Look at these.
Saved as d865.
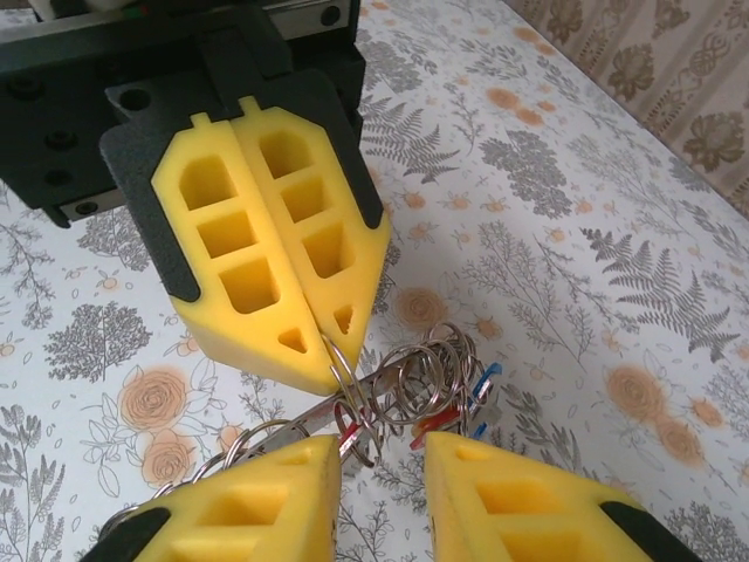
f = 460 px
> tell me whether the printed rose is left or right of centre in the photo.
left
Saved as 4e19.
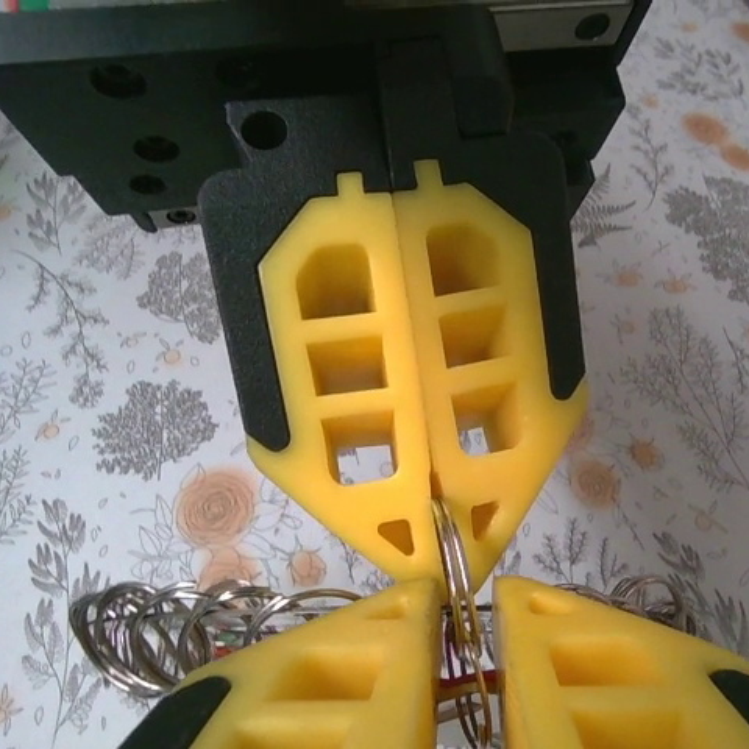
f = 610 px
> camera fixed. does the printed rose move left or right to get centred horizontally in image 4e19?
right
